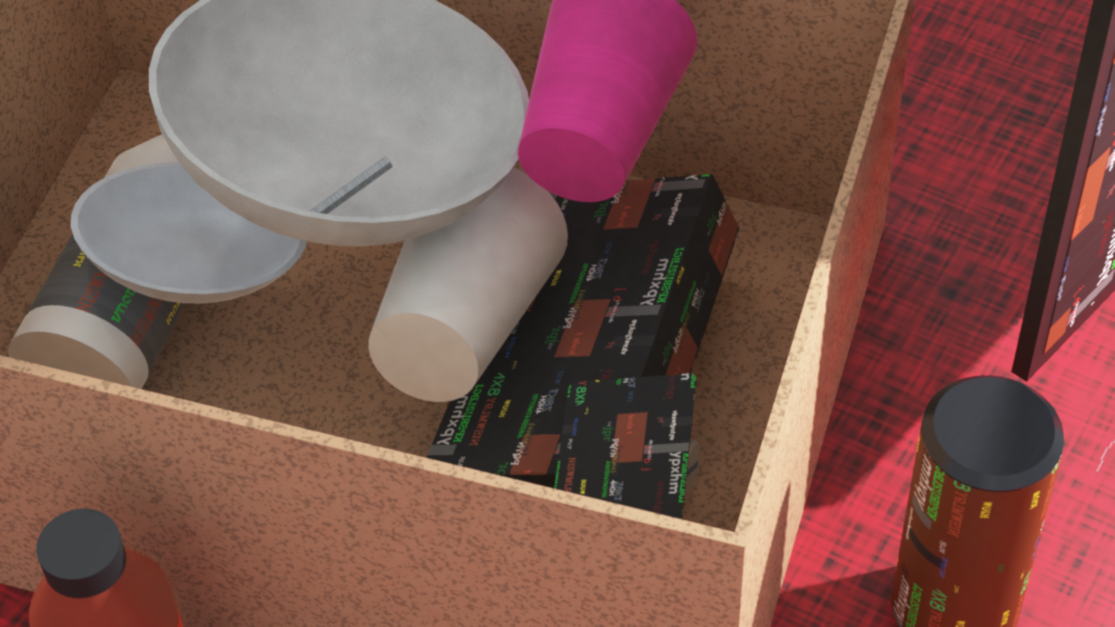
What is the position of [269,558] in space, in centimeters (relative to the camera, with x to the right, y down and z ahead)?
(-11.2, 9.6, 88.0)

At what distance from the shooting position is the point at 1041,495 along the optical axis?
0.844 meters

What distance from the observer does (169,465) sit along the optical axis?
84.7 cm

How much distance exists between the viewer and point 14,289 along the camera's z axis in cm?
106.6

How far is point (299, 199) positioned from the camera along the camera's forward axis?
94.8 centimetres

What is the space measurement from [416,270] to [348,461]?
0.477 feet

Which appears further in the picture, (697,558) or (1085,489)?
(1085,489)

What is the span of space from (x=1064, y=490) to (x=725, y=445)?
0.487 ft

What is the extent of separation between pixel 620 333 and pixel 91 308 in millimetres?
230

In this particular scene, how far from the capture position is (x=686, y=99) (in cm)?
104.6

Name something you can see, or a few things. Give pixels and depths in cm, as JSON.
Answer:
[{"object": "cup", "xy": [601, 91], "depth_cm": 91.1}, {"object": "bowl", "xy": [176, 238], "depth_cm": 100.6}]

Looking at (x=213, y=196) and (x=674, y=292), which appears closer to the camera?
(x=213, y=196)

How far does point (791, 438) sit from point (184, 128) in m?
0.289

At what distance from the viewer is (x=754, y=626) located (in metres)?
0.874

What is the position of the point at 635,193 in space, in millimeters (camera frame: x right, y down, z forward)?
(35, -54, 1021)

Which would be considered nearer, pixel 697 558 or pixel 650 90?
pixel 697 558

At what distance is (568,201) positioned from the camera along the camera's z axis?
3.402 feet

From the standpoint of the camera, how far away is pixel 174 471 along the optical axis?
0.849 meters
